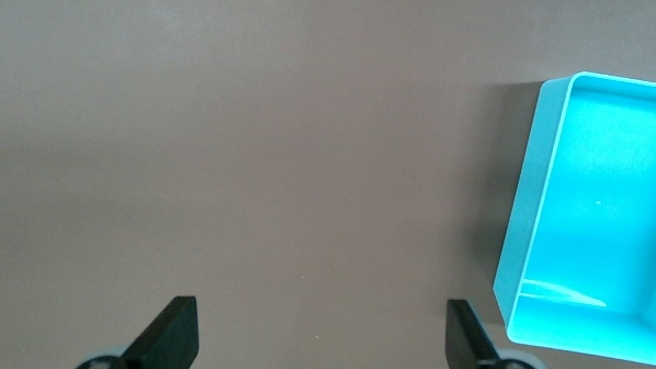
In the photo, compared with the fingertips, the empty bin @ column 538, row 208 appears higher.
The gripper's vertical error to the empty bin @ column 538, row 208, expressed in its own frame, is 3.5 centimeters down.
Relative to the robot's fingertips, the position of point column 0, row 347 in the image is lower.
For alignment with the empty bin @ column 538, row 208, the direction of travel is right.
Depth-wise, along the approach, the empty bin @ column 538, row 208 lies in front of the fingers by 30.3 centimeters.
